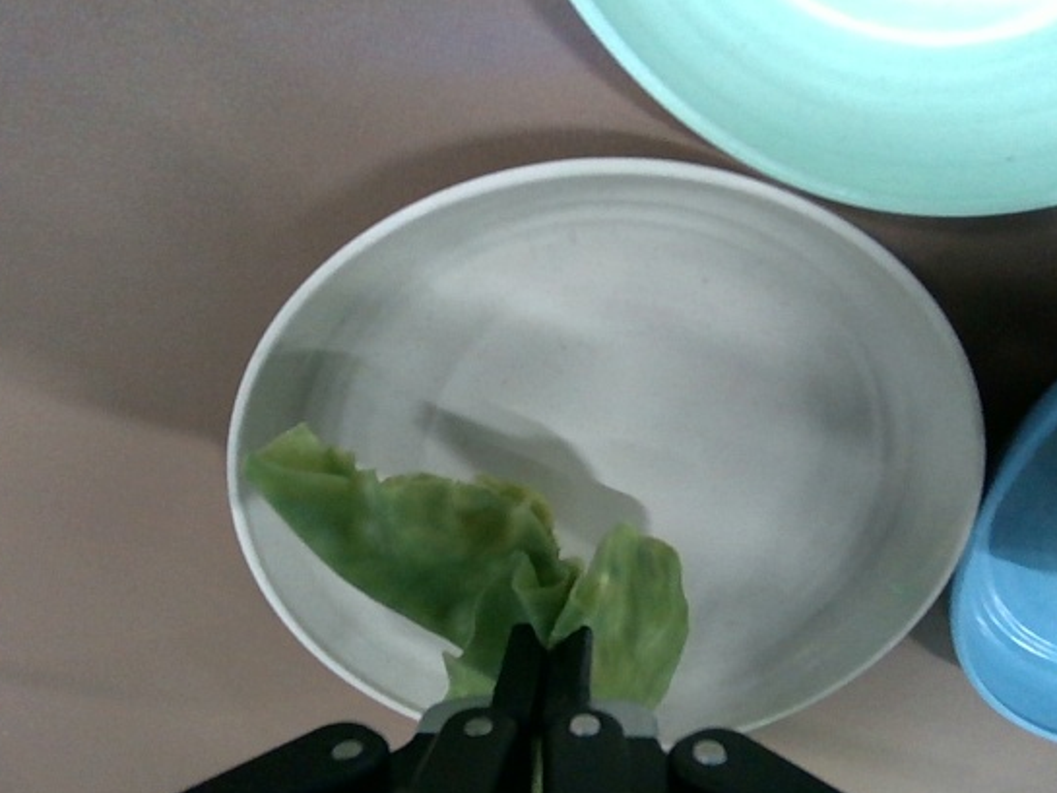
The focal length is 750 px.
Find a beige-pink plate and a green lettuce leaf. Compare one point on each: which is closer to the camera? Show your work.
Beige-pink plate: pixel (827, 303), depth ≈ 18.2 cm
Green lettuce leaf: pixel (454, 551), depth ≈ 16.2 cm
Compare the depths: 16.2 < 18.2
Answer: green lettuce leaf
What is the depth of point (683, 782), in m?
0.106
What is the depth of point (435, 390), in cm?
19.5
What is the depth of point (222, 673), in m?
0.262
